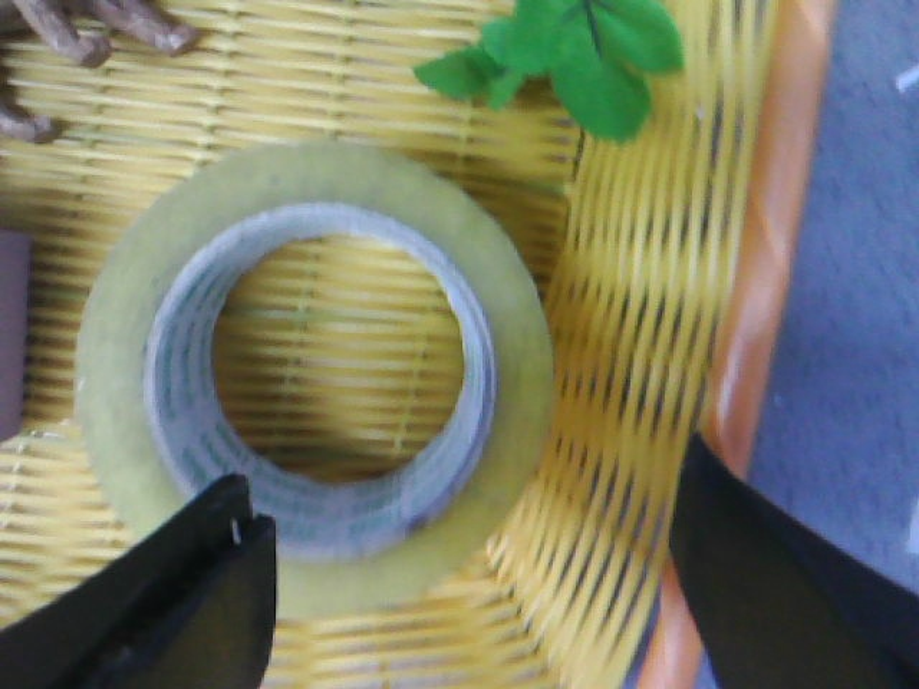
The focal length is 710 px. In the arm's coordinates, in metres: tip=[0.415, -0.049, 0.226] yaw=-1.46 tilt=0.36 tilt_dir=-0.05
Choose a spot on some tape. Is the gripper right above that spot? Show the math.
Tape: pixel (365, 544)
Spot straight below the gripper: (457, 457)
Offset right in the image ≈ -0.023 m
Offset up in the image ≈ -0.020 m
Image right, in the arm's axes = (cos(yaw), sin(yaw)) = (cos(-1.46), sin(-1.46)) = (0.111, -0.994)
Image up, in the arm's axes = (-sin(yaw), cos(yaw)) = (0.994, 0.111)
Move = offset right × image right + offset up × image up = -0.023 × (0.111, -0.994) + (-0.020) × (0.994, 0.111) = (-0.022, 0.021) m
Target = tip + move = (0.415, -0.049) + (-0.022, 0.021) = (0.393, -0.028) m
Length of the move = √((-0.022)² + 0.021²) = 0.030 m
Lined up (within 0.02 m)? 0.030 ≥ 0.02, so no
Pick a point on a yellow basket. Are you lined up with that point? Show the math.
Yellow basket: pixel (623, 230)
Spot straight below the gripper: (457, 457)
Offset right in the image ≈ 0.048 m
Offset up in the image ≈ 0.057 m
Image right, in the arm's axes = (cos(yaw), sin(yaw)) = (cos(-1.46), sin(-1.46)) = (0.111, -0.994)
Image up, in the arm's axes = (-sin(yaw), cos(yaw)) = (0.994, 0.111)
Move = offset right × image right + offset up × image up = 0.048 × (0.111, -0.994) + 0.057 × (0.994, 0.111) = (0.062, -0.041) m
Target = tip + move = (0.415, -0.049) + (0.062, -0.041) = (0.477, -0.090) m
Length of the move = √(0.062² + (-0.041)²) = 0.074 m
Lined up (within 0.02 m)? 0.074 ≥ 0.02, so no
